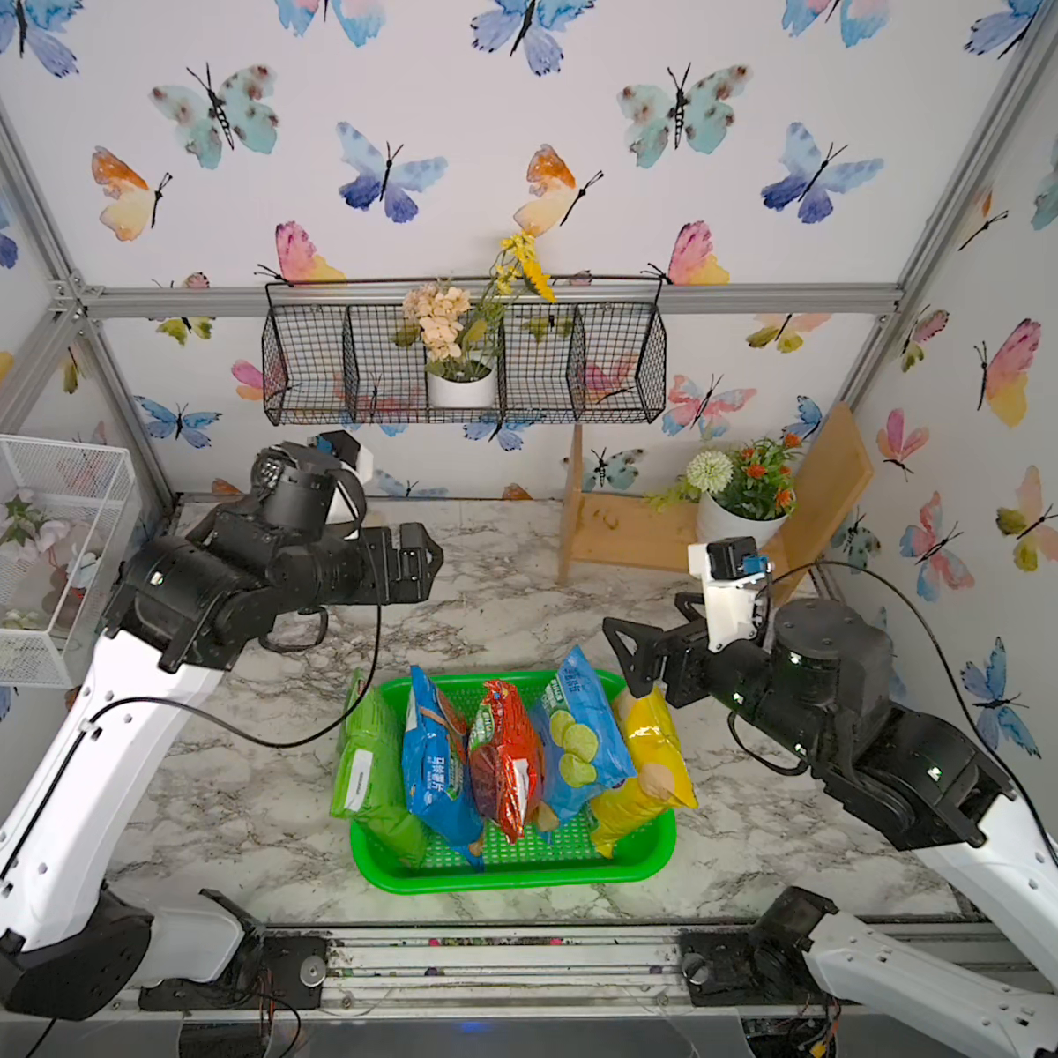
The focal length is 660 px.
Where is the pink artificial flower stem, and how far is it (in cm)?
(16, 525), 75.6 cm
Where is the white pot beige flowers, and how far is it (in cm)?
(461, 365), 91.4 cm
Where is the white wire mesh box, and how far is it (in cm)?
(18, 587), 72.7 cm
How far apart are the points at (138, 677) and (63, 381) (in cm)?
77.2
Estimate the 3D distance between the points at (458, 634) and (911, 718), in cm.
65.7
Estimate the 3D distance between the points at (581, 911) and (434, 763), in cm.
28.5
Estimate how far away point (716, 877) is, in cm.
82.3
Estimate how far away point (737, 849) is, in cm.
84.4
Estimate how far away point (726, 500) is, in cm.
99.4
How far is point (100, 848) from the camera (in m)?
0.40
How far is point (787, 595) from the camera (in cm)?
105.5
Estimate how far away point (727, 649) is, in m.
0.55
